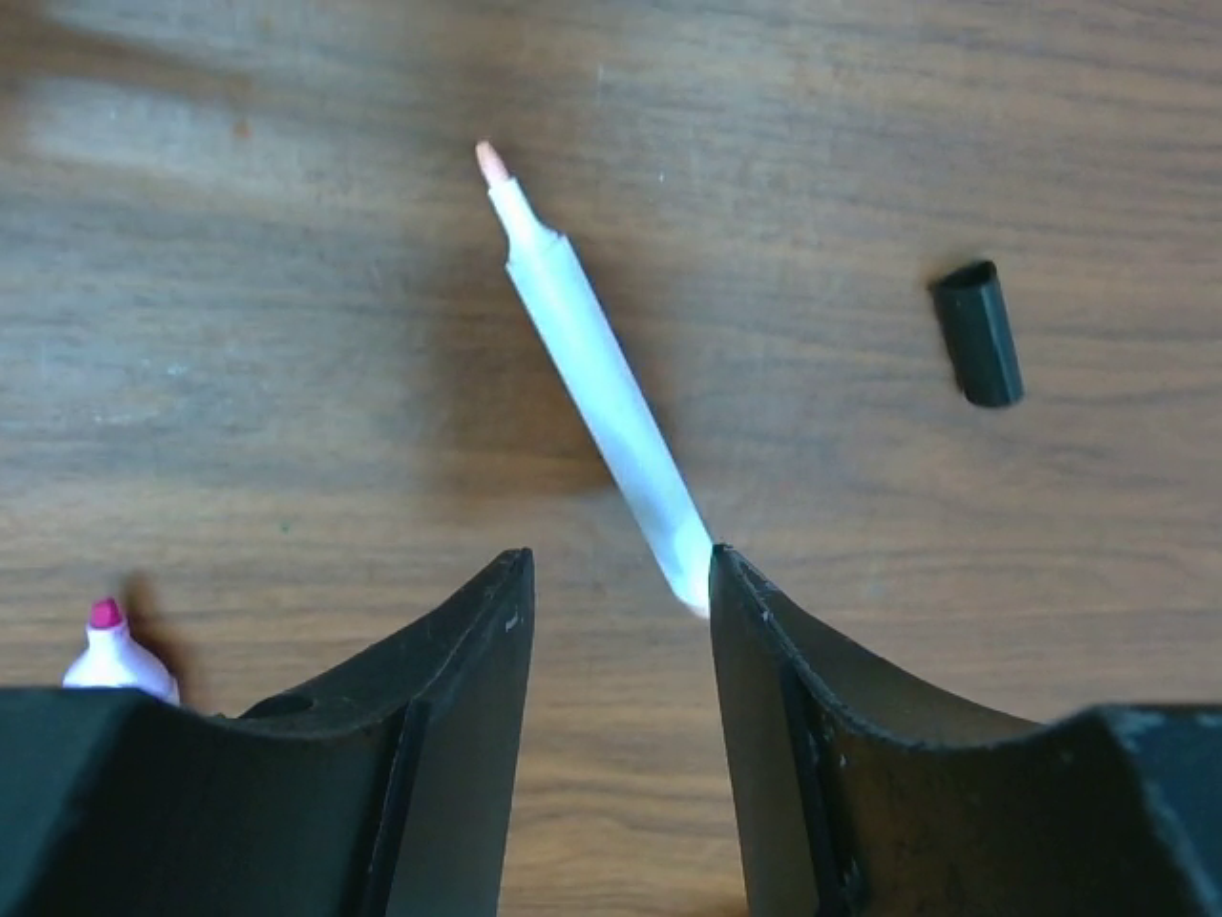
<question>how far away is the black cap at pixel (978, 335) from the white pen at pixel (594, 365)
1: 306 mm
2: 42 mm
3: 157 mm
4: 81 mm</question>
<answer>4</answer>
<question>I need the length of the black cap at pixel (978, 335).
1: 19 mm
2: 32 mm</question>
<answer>2</answer>
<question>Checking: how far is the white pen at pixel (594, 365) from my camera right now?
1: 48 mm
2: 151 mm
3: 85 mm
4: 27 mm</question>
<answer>2</answer>
